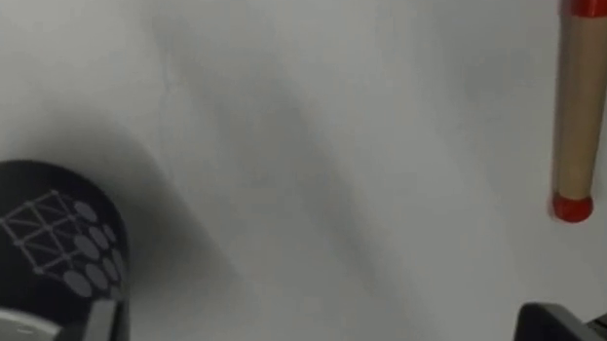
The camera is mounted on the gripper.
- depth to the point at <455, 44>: 28 cm
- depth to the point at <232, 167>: 29 cm
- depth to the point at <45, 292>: 20 cm
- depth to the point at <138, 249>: 30 cm
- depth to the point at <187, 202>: 29 cm
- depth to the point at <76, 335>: 14 cm
